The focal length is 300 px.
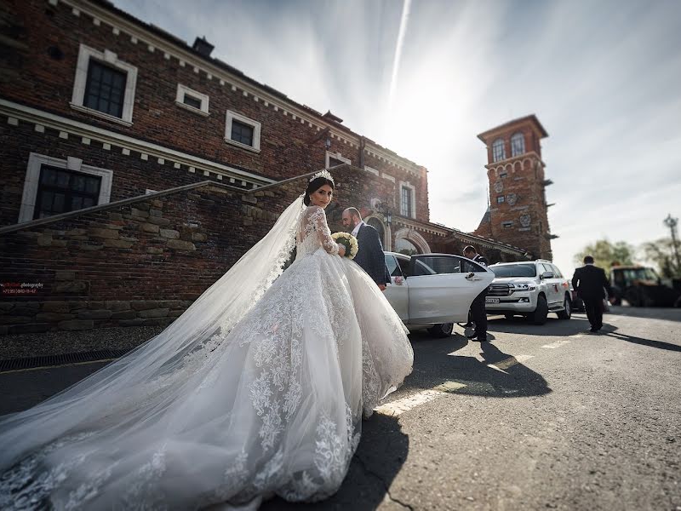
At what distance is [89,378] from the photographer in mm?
2555

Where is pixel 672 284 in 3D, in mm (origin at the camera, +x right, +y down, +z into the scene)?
(24504, 2162, 22248)

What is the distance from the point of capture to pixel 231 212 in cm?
759

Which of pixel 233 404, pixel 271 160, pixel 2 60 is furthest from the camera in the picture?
pixel 271 160

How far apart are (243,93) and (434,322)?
12337mm

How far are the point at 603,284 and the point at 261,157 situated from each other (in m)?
12.7

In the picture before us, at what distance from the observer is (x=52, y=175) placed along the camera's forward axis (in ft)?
27.9

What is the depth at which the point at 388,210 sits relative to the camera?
44.8ft

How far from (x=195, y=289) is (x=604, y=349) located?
324 inches

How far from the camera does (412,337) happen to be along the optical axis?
6.50m

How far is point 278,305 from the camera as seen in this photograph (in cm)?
230

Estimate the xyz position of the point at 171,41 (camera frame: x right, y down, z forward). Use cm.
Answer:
(-614, -778, 1079)

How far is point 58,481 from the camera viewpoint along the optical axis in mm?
1449

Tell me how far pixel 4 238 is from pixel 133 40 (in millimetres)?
8928

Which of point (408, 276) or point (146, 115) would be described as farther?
point (146, 115)

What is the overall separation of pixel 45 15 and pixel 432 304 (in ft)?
44.3

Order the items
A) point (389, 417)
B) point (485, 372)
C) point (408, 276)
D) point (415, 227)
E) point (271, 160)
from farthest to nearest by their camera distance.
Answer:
point (415, 227) → point (271, 160) → point (408, 276) → point (485, 372) → point (389, 417)

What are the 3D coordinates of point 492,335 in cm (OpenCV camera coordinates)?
(335, 177, 660)

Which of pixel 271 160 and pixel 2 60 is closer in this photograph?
pixel 2 60

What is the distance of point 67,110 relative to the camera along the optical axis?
9.01m

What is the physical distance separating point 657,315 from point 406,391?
15719mm

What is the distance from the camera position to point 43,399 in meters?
2.93

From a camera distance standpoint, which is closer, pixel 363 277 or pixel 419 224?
pixel 363 277
